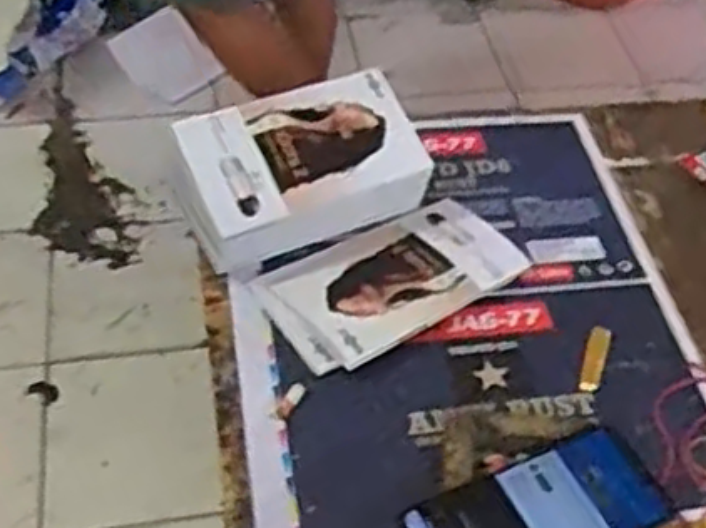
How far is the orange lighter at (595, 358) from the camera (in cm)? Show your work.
Edges: (602, 326), (586, 392)
Actual size ≈ 4.9 cm
Size in the image = √((602 − 586)² + (392 − 326)²) = 68 px
Focal length ≈ 1070 px
Depth = focal length × actual size ÷ size in the image = 1070 × 4.9 ÷ 68 = 77.1 cm
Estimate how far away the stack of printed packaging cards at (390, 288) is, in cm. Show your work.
Edges: (282, 334), (496, 229)
Actual size ≈ 18.0 cm
Size in the image = √((496 − 282)² + (334 − 229)²) = 238 px
Depth = focal length × actual size ÷ size in the image = 1070 × 18.0 ÷ 238 = 80.9 cm
